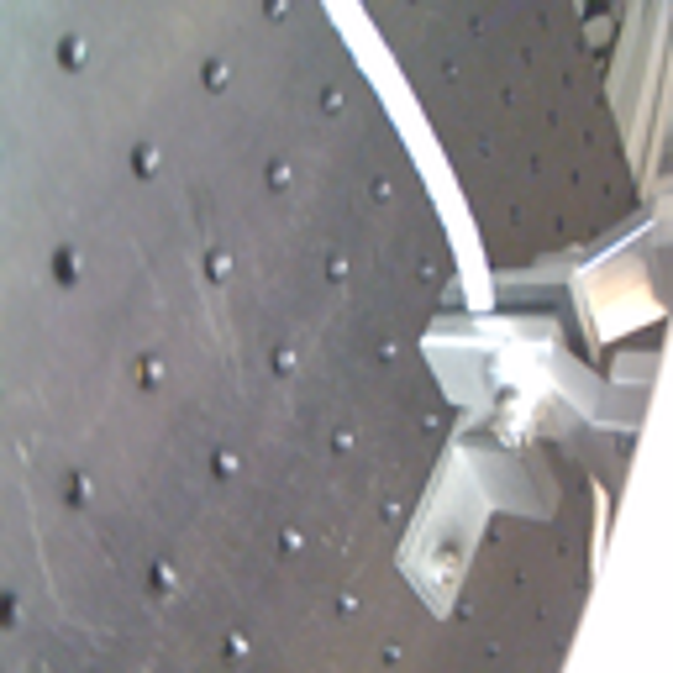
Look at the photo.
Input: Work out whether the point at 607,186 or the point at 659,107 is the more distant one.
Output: point at 659,107
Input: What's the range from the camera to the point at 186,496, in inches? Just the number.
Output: 4.9
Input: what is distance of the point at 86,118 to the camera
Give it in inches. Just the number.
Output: 4.3
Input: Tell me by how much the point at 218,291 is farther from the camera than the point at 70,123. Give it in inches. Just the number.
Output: 0.9
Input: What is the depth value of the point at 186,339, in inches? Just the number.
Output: 4.9
